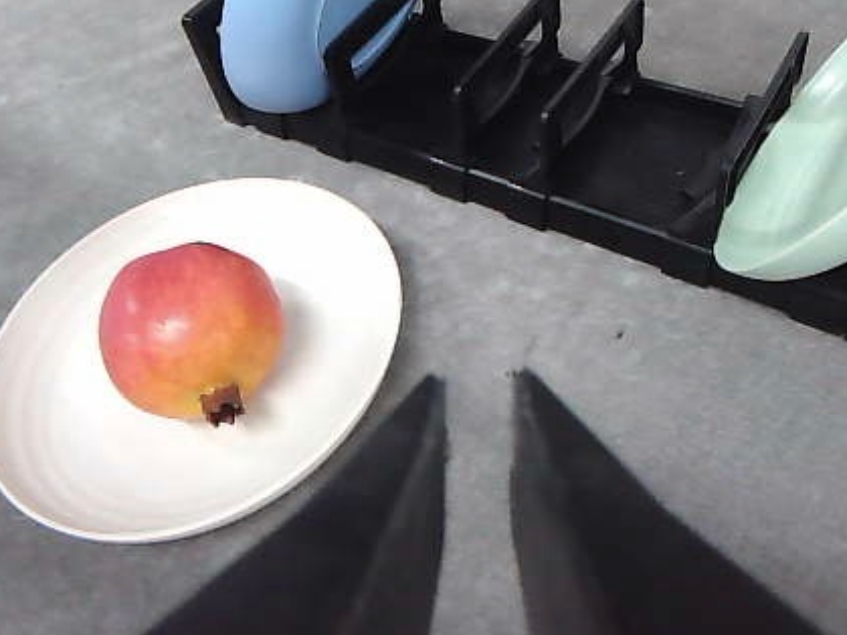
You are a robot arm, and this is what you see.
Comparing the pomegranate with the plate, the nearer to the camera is the pomegranate.
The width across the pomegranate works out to 7.8 cm.
